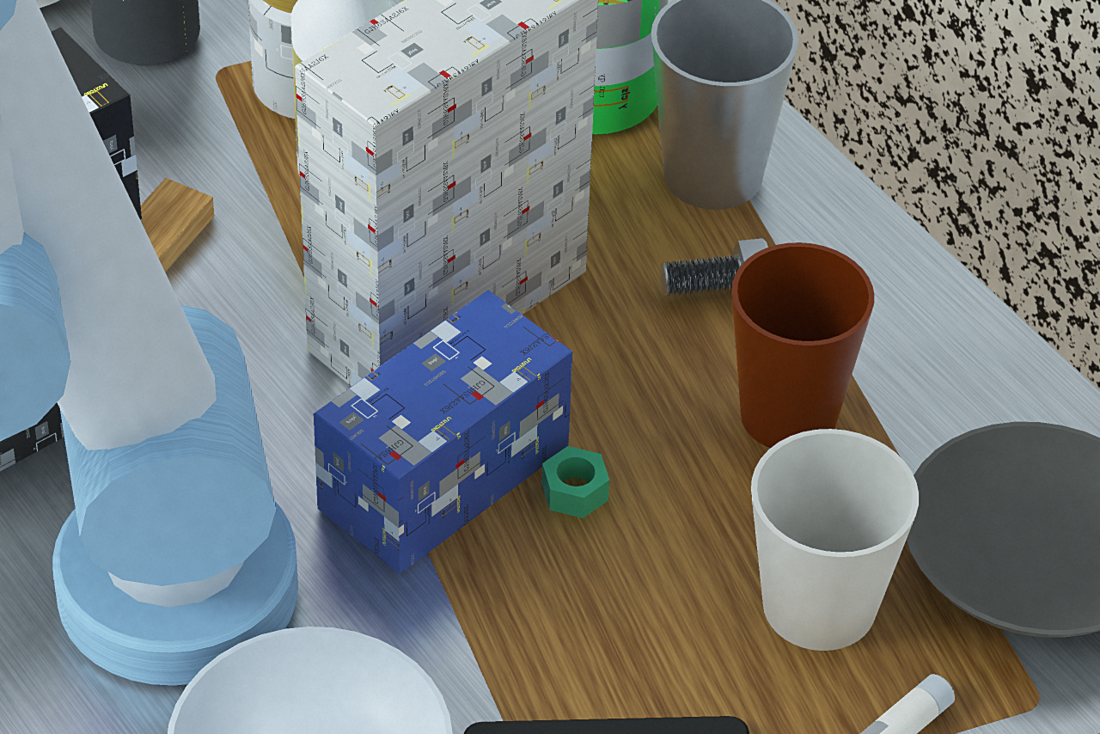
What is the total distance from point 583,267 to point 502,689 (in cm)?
29.6

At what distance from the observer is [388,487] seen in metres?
1.661

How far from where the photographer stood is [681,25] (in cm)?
186.6

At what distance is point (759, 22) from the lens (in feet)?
6.120

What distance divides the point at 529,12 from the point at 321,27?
6.53 inches

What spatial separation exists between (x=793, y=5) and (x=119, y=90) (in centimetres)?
98.9

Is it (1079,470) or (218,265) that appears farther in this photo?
(218,265)

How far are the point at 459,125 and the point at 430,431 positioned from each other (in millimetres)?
158

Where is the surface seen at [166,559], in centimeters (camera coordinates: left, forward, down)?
(18.6, 159.2, 9.3)

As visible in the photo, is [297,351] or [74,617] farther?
[297,351]

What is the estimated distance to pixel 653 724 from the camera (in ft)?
5.361

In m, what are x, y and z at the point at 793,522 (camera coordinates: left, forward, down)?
(-0.126, 1.691, 0.080)

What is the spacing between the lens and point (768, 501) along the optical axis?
5.457ft

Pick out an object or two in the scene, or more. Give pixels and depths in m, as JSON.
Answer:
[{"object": "box", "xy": [443, 431], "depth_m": 1.671}]

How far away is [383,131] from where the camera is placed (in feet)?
5.359

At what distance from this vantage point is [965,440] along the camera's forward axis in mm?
1735

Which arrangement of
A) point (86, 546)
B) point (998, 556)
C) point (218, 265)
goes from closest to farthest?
point (86, 546) → point (998, 556) → point (218, 265)

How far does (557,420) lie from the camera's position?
174.1 centimetres
